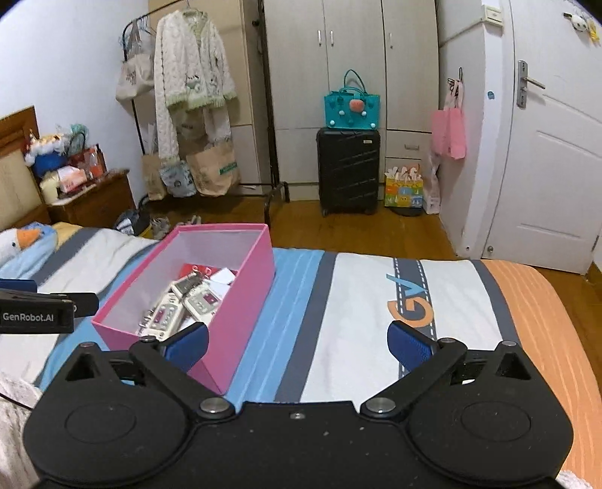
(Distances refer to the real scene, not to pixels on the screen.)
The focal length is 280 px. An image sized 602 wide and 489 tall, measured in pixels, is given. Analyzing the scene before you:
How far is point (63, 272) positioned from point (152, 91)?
4.956 feet

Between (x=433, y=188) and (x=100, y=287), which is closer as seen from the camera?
(x=100, y=287)

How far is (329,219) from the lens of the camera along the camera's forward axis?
5.441ft

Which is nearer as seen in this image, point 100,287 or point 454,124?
point 100,287

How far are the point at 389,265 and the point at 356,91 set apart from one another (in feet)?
4.139

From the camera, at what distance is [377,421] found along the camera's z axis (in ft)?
0.176

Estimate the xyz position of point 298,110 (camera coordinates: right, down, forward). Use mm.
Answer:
(5, -932, 1531)

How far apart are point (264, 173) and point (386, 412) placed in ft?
6.445

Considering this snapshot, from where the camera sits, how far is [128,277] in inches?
13.93

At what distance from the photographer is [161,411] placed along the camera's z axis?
5.1 centimetres

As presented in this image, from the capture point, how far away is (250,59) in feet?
4.681

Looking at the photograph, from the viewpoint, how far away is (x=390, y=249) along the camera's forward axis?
1381 mm

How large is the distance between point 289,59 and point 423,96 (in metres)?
0.846

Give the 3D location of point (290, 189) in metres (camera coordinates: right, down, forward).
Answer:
(-0.050, -0.504, 1.853)

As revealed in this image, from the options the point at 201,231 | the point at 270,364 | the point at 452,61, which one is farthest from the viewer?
the point at 452,61

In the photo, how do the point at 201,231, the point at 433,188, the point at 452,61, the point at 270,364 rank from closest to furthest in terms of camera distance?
1. the point at 270,364
2. the point at 201,231
3. the point at 452,61
4. the point at 433,188

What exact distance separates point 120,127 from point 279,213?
1.268 meters

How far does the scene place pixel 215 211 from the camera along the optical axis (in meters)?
1.824

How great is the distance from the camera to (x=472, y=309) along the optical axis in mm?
392

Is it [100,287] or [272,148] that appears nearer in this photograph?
[100,287]

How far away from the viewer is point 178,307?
1.199ft

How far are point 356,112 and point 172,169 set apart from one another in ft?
3.774

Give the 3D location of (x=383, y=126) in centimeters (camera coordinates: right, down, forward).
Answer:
(52.9, -85.9, 154.6)
